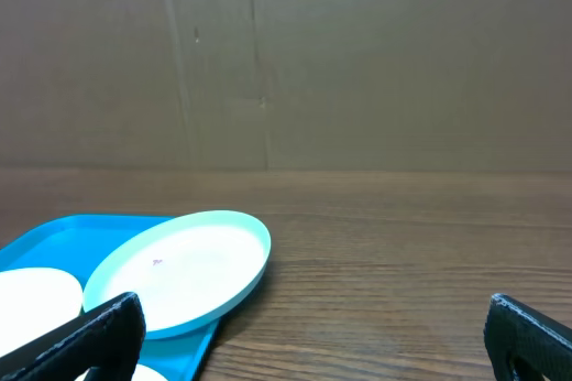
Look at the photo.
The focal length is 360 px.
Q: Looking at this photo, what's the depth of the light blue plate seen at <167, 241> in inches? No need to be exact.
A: 17
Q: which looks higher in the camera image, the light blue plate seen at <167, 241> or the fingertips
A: the light blue plate seen at <167, 241>
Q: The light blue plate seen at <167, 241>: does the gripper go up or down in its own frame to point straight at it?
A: down
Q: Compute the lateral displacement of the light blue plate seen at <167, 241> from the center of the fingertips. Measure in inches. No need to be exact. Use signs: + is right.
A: -7
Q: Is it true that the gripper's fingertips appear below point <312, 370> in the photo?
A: no
